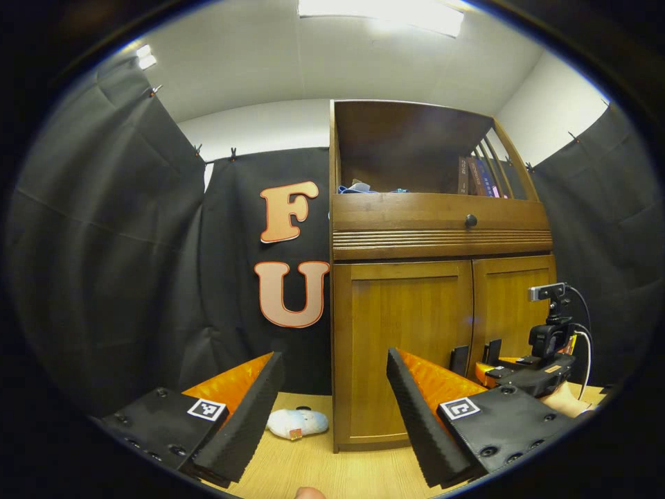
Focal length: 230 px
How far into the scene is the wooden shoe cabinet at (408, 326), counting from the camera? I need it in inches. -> 15 in
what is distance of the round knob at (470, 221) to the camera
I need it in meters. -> 0.38 m
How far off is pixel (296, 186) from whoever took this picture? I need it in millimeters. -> 992 mm
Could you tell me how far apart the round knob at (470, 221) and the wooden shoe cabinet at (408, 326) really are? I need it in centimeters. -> 26 cm
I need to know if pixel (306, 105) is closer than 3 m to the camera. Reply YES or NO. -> YES
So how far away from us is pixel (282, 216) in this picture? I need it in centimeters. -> 95 cm
